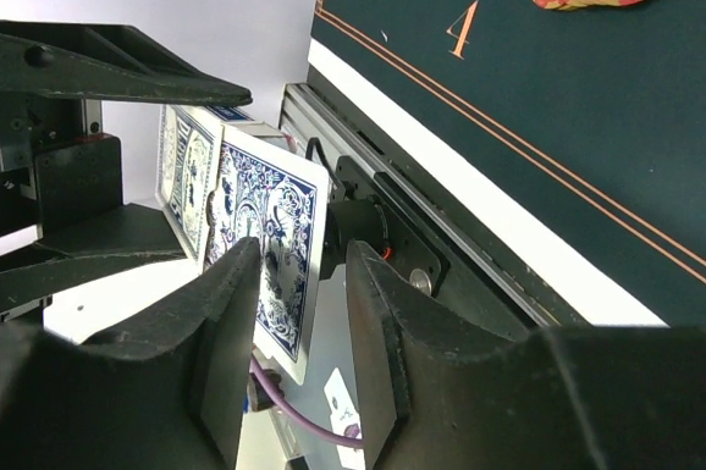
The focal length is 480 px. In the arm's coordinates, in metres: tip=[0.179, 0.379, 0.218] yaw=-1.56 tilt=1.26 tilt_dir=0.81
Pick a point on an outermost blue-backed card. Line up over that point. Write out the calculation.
Outermost blue-backed card: at (191, 134)
Where the gripper would land: (699, 202)
Offset right in the image ≈ -0.074 m
Offset up in the image ≈ 0.033 m
Image right, in the arm's axes = (cos(yaw), sin(yaw)) = (cos(-1.56), sin(-1.56)) = (0.011, -1.000)
Image up, in the arm's axes = (-sin(yaw), cos(yaw)) = (1.000, 0.011)
Move = offset right * image right + offset up * image up = -0.074 * (0.011, -1.000) + 0.033 * (1.000, 0.011) = (0.032, 0.074) m
Target = tip + move = (0.179, 0.379) + (0.032, 0.074) = (0.211, 0.453) m
Length of the move = sqrt(0.032^2 + 0.074^2) = 0.081 m
Lined up already (within 0.02 m)? 0.081 >= 0.02, so no
